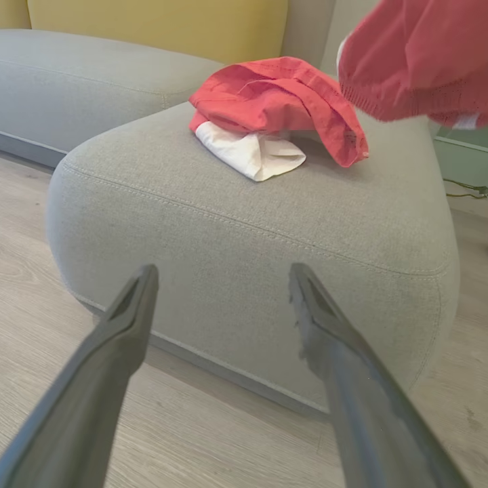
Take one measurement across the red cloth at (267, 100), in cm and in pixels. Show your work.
True span ≈ 22.3 cm
Edge pixels: (202, 85), (358, 121)
Span in pixels = sqrt((358 - 202)^2 + (121 - 85)^2) = 160 px
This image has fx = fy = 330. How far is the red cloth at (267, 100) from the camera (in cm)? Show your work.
Distance from the camera = focal length * true span / span in pixels = 330 * 22.3 / 160 = 46.0 cm
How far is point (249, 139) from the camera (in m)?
0.430
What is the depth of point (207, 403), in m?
0.548
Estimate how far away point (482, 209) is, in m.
1.282
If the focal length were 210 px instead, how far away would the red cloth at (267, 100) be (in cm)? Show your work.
Distance from the camera = focal length * true span / span in pixels = 210 * 22.3 / 160 = 29.3 cm
